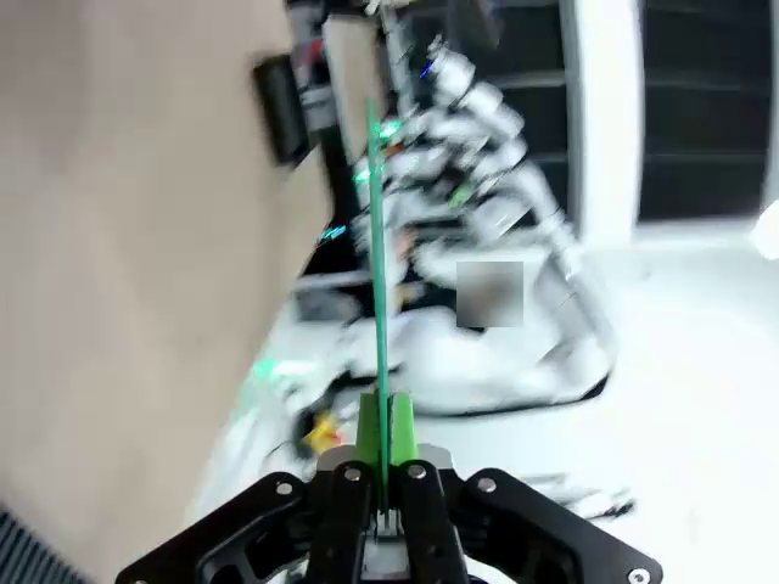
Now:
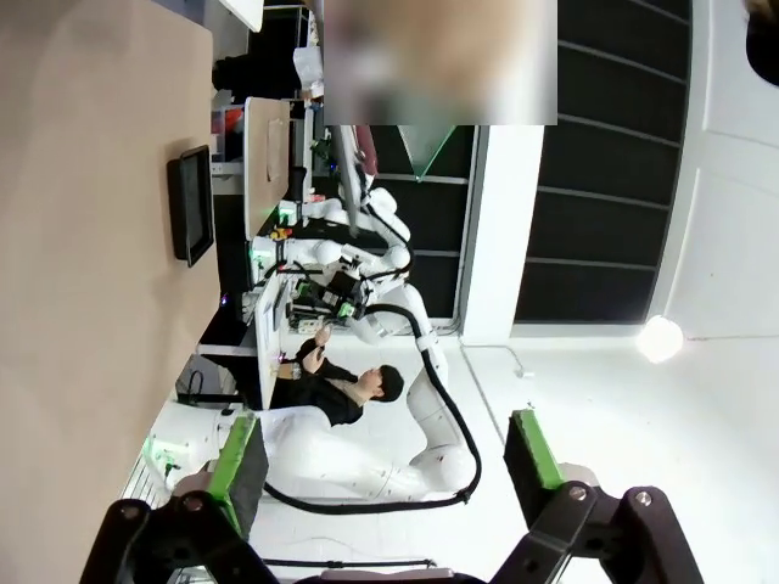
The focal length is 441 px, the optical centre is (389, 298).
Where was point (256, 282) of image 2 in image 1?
[364, 205]
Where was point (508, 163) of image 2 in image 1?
[602, 59]
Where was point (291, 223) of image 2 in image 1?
[393, 142]
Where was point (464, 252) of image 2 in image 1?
[572, 155]
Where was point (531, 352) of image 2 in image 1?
[652, 253]
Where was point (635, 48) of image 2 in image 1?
out of view
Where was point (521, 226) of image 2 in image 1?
[627, 123]
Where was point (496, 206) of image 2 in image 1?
[598, 104]
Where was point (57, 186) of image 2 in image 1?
[138, 91]
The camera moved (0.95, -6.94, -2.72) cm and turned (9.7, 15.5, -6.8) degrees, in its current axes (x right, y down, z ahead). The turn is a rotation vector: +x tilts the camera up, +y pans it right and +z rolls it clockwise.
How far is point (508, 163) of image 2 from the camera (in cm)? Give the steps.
Match in image 1: (602, 59)
Lens distortion: too large to triangulate
Depth by eye ~ 443.1 cm
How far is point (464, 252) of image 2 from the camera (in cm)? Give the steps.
Match in image 1: (572, 155)
Lens distortion: too large to triangulate
Depth by eye ~ 510.4 cm
